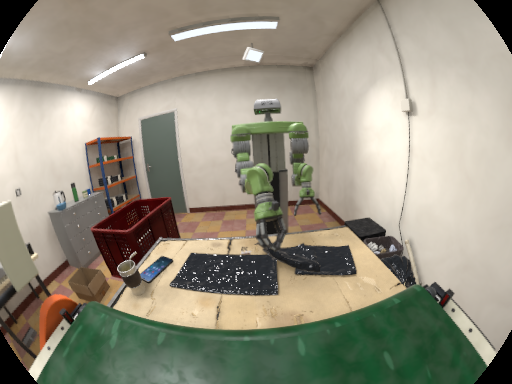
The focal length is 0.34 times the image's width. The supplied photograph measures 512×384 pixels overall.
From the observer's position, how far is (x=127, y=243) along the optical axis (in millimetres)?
760

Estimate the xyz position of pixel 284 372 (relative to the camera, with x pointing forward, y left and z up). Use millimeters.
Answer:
(167, -45, -283)

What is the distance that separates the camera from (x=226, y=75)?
8.625 feet

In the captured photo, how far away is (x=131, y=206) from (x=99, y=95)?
285.3cm

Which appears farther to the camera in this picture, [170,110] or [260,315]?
[170,110]

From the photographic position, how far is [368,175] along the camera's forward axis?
1647 mm

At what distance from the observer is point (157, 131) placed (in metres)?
2.86

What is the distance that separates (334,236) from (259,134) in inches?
34.47

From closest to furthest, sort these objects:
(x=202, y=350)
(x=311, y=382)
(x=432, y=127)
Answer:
(x=311, y=382)
(x=202, y=350)
(x=432, y=127)

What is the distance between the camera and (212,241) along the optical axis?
0.82 meters

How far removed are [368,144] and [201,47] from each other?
8.082 ft

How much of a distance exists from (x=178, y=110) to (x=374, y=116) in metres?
3.07

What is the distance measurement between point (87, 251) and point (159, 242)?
6.481ft

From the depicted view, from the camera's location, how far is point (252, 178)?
24.10 inches

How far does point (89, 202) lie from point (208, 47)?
2734mm

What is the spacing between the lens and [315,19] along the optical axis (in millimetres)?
1191

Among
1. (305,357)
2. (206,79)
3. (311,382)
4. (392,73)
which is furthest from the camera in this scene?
(206,79)

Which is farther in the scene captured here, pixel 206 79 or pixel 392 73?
pixel 206 79

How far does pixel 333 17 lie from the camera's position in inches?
42.90

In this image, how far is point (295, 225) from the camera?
8.353ft

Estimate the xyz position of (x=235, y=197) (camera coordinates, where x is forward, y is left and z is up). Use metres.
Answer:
(3.260, 0.384, -0.103)

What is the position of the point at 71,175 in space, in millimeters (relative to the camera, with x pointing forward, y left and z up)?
(1615, 2859, 256)

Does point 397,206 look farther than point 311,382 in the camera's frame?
Yes
